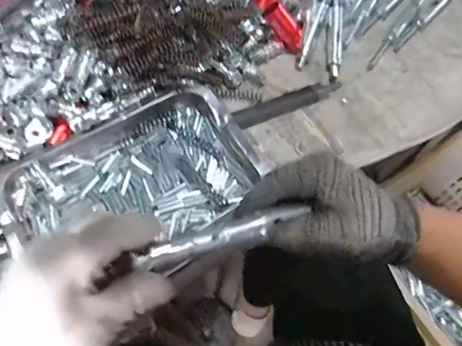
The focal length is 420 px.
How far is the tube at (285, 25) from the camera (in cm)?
54.3
